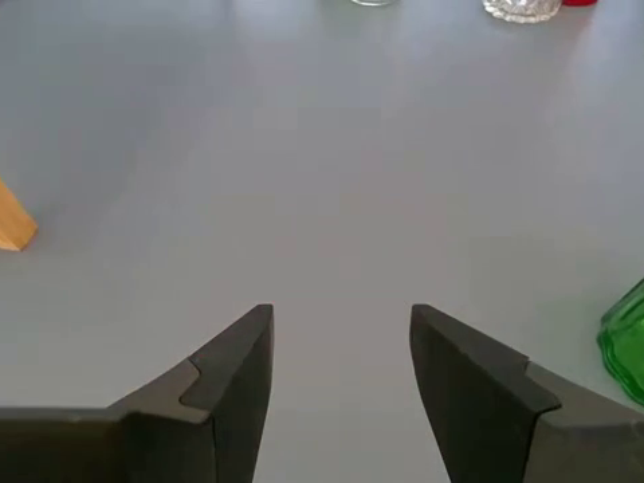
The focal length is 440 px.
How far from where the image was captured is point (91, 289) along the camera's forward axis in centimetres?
23.0

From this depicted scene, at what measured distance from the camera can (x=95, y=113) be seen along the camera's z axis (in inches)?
12.78

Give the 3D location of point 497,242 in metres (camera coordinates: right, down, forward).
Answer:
(0.098, 0.000, 0.250)

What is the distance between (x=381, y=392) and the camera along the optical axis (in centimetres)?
19.8

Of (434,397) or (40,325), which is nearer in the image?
(434,397)

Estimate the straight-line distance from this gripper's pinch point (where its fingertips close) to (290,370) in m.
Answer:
0.104

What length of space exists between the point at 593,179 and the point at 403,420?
0.657 ft

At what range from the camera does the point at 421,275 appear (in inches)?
9.28

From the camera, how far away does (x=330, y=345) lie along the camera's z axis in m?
0.211

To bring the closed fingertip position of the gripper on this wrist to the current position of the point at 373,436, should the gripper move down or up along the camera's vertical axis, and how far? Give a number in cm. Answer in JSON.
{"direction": "down", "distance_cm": 6.4}

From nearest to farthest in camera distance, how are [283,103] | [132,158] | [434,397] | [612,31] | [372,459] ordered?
[434,397] → [372,459] → [132,158] → [283,103] → [612,31]

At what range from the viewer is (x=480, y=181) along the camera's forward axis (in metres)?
0.279

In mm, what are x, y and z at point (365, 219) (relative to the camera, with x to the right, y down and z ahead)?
(25, -13, 259)

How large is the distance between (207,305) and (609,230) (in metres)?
0.230

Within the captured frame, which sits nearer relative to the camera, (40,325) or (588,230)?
(40,325)

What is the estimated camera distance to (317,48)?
1.235 ft

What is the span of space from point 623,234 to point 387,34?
0.832 feet

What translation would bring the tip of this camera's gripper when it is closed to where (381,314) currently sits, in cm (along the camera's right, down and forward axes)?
(2.5, 1.7, 11.2)

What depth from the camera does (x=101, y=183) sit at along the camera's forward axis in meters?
0.279

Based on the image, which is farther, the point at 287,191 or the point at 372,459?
the point at 287,191

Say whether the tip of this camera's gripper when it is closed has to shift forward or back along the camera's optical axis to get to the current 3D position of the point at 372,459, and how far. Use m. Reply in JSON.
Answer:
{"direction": "forward", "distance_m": 0.071}

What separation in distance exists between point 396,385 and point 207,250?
0.413 ft

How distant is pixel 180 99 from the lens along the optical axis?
0.333 metres

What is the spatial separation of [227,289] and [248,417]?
0.159 metres

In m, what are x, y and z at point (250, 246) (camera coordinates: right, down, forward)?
(-0.041, 0.003, 0.247)

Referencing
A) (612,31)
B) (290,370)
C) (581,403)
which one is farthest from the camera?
(612,31)

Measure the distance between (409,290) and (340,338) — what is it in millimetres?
46
